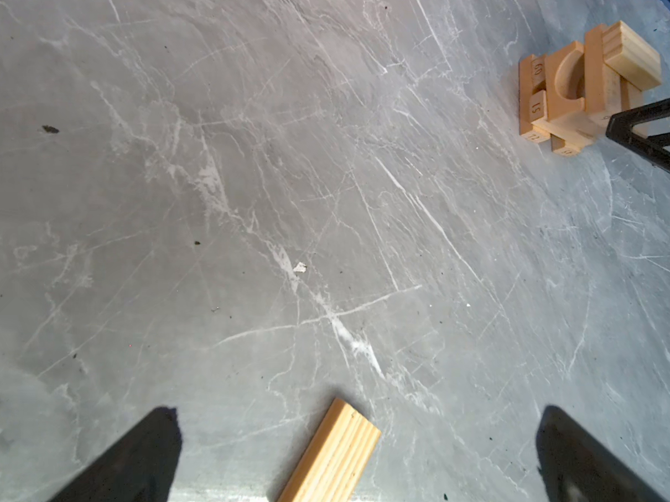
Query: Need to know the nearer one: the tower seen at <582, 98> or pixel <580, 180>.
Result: tower seen at <582, 98>
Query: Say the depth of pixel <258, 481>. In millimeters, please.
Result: 209
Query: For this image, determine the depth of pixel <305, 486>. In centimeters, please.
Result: 20.4
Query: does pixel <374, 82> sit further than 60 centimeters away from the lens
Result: No
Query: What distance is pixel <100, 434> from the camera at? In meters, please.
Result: 0.182
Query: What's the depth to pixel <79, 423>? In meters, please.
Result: 0.179
